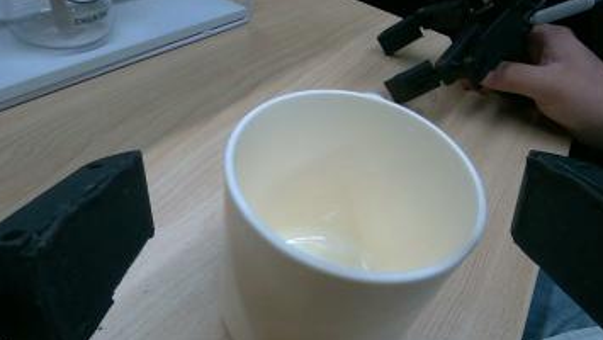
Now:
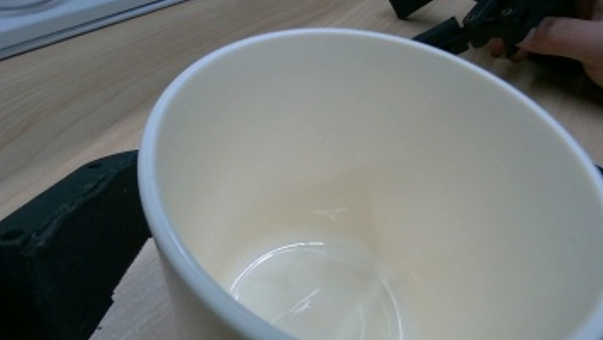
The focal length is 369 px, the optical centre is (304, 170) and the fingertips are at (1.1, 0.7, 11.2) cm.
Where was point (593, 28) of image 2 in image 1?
[539, 71]
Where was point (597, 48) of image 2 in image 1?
[542, 88]
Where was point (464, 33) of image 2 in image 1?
[436, 73]
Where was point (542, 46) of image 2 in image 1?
[501, 85]
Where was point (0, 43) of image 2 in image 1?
[59, 77]
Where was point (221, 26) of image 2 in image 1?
[235, 61]
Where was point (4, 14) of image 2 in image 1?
[61, 53]
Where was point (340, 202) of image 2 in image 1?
[332, 208]
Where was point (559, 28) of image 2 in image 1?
[512, 70]
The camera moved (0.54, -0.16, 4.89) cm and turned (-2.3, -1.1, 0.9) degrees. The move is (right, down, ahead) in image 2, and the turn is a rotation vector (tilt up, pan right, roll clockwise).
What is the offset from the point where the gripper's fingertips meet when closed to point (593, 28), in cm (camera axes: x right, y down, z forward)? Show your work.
Same point in image 1: (539, 71)
Lens distortion: small
Corrected for the turn = (539, 71) rotated by (2.3, 1.1, -0.9) degrees = (550, 50)
Shift in x = 550 - 593 = -43 px
Pixels from centre = 550 - 304 = 246 px
Depth = (focal length * move right - pixels from centre * move ahead) / shift = (369 * 0.54 - 246 * 4.89) / (-43) = (199.26 - 1202.94) / (-43) = -1003.68 / (-43) = 23.3 cm
Right of the camera ≈ 18.5 cm
Down from the camera ≈ -9.1 cm
Offset = (right, down, depth) - fingertips = (18.5, -9.1, 23.3) - (1.1, 0.7, 11.2) = (17.4, -9.8, 12.1) cm
Between the fingers? no
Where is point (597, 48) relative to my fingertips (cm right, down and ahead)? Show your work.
Same point in image 1: (542, 88)
Lens distortion: small
Corrected for the turn = (542, 88) rotated by (2.3, 1.1, -0.9) degrees = (553, 67)
Shift in x = 553 - 597 = -44 px
Pixels from centre = 553 - 304 = 249 px
Depth = (focal length * move right - pixels from centre * move ahead) / shift = (369 * 0.54 - 249 * 4.89) / (-44) = (199.26 - 1217.61) / (-44) = -1018.35 / (-44) = 23.1 cm
Right of the camera ≈ 18.5 cm
Down from the camera ≈ -7.8 cm
Offset = (right, down, depth) - fingertips = (18.5, -7.8, 23.1) - (1.1, 0.7, 11.2) = (17.4, -8.5, 11.9) cm
Between the fingers? no
